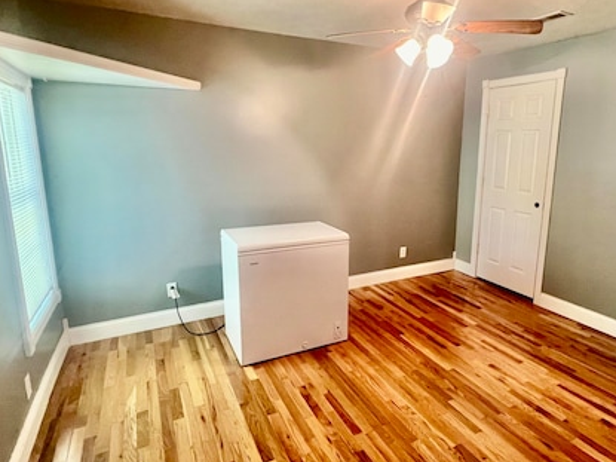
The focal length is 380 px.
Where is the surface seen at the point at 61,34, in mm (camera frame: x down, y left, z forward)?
(-1314, 1621, 2665)

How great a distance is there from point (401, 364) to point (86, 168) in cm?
263

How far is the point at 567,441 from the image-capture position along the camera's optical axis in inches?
73.8

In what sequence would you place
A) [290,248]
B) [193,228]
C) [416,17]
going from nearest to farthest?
1. [416,17]
2. [290,248]
3. [193,228]

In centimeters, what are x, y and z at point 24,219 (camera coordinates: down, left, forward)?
(-8, 162, 237)

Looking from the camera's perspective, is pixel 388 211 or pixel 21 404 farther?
pixel 388 211

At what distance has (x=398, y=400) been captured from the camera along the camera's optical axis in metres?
2.28

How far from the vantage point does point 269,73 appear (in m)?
3.24

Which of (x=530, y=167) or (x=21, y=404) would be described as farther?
(x=530, y=167)

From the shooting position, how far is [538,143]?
3313mm

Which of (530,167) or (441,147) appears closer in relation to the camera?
(530,167)

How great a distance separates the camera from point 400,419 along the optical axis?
83.5 inches

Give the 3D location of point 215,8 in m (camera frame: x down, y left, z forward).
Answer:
(-1.54, 0.61, 2.63)

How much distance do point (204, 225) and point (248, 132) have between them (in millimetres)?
863

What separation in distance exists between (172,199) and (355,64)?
6.84 feet

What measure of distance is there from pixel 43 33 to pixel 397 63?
2.86 metres

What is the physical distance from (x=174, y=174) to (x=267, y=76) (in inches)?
44.6

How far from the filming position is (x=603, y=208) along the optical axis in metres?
2.85

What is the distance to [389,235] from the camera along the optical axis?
13.4 ft

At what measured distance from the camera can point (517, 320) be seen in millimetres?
3194

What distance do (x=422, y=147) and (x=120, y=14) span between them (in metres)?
2.93

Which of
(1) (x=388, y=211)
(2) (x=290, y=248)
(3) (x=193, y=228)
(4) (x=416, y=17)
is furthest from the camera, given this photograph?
(1) (x=388, y=211)

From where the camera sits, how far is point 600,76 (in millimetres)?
2765
